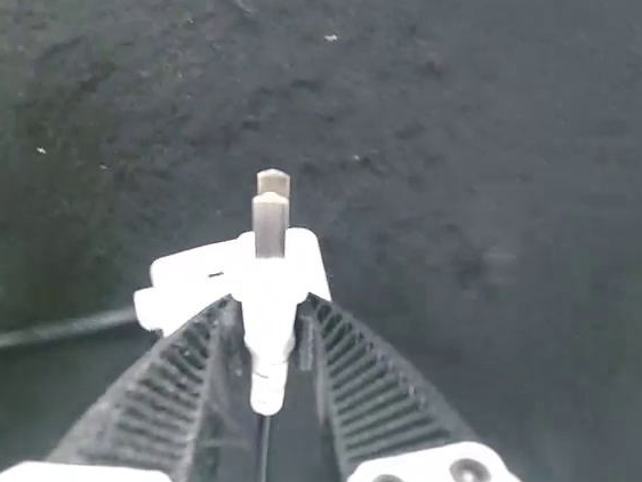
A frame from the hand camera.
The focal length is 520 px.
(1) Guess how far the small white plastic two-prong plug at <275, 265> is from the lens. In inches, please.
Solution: about 4.7 inches
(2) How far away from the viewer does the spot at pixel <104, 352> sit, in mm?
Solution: about 165 millimetres
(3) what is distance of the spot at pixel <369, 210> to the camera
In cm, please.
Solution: about 18.1 centimetres
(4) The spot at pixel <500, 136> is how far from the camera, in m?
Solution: about 0.190 metres
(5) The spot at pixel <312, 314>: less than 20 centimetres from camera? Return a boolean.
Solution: true
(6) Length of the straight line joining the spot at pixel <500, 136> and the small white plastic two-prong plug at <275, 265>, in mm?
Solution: about 113 millimetres
